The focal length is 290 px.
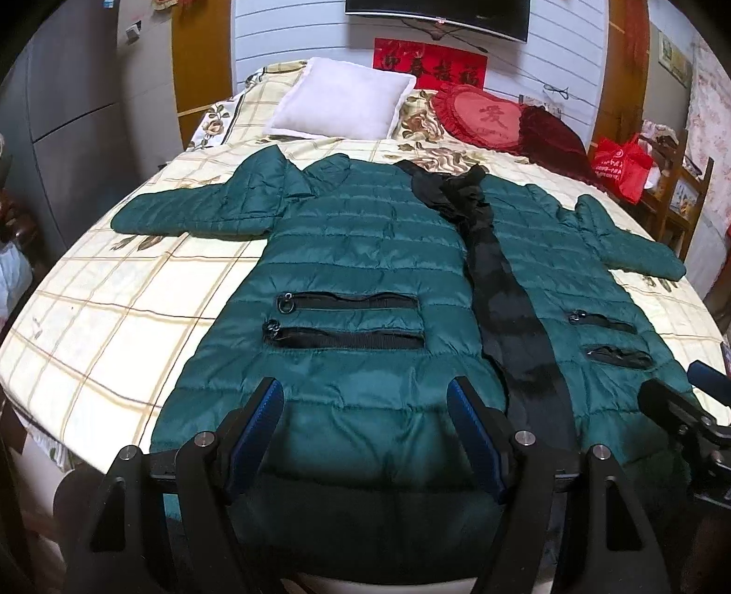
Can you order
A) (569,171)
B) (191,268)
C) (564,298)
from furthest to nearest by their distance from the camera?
(569,171)
(191,268)
(564,298)

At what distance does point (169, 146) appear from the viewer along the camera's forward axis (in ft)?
3.73

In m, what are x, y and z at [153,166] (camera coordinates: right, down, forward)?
(-1.238, -0.778, 1.202)

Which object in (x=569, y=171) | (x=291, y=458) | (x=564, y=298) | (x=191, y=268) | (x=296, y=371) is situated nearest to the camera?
(x=291, y=458)

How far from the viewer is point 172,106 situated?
0.97 meters

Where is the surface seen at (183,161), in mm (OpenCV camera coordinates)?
(-464, -349, 564)

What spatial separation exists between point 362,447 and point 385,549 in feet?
0.18

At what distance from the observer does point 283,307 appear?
0.22m

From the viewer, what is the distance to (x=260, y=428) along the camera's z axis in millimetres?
87

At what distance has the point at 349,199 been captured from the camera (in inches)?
14.28

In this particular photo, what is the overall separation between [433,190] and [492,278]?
8.17 inches

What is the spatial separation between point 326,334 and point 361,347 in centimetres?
2.8

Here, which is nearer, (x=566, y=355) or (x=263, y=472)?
(x=263, y=472)

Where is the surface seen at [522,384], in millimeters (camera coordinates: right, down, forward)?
(109, 60, 171)

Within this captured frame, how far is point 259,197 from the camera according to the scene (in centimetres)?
34.2

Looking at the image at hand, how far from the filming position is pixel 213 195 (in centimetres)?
38.1

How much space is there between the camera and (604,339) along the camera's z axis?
0.650 feet

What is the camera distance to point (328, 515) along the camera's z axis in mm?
103

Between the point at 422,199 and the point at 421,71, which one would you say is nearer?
the point at 422,199

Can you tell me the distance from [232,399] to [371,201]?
0.950 ft

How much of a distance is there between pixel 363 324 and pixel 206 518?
16.8 centimetres

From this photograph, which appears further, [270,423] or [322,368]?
[322,368]

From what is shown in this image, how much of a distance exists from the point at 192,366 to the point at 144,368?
85 millimetres
